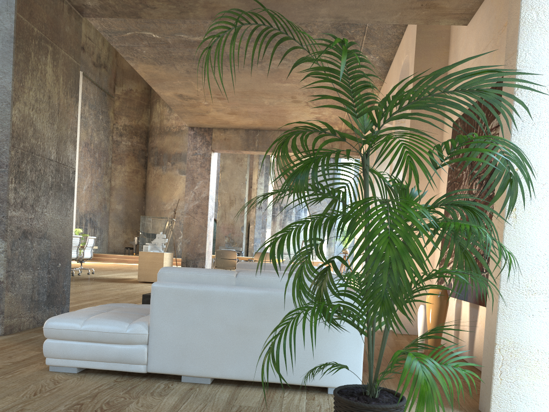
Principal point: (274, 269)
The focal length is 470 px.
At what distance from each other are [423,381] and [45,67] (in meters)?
4.52

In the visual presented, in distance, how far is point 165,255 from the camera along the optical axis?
11.0m

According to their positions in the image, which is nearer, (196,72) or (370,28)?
(370,28)

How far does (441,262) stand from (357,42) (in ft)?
11.7

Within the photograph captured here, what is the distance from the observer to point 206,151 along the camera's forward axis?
1163 cm

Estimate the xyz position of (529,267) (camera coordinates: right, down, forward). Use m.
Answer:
(1.40, -0.01, 2.58)

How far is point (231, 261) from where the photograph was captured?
13839 mm

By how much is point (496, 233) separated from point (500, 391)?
133cm

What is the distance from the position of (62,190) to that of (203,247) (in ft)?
22.4

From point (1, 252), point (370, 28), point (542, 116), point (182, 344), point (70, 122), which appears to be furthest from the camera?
point (370, 28)

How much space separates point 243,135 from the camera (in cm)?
1155

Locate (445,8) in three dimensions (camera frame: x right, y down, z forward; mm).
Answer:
(1624, -2473, 4468)

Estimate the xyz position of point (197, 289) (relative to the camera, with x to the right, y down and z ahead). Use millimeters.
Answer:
(-485, 126, 2948)

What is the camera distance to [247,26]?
20.6 feet

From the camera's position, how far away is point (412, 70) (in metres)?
5.50

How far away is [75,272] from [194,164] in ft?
15.8

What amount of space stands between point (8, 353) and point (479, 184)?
392cm

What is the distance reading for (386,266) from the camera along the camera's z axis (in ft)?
4.83

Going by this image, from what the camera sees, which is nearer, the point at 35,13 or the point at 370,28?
the point at 35,13

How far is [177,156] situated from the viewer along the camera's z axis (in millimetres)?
25288

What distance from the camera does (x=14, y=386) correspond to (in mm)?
2699

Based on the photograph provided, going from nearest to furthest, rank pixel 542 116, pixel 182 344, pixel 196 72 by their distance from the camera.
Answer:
pixel 542 116 < pixel 182 344 < pixel 196 72

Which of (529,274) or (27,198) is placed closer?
(529,274)
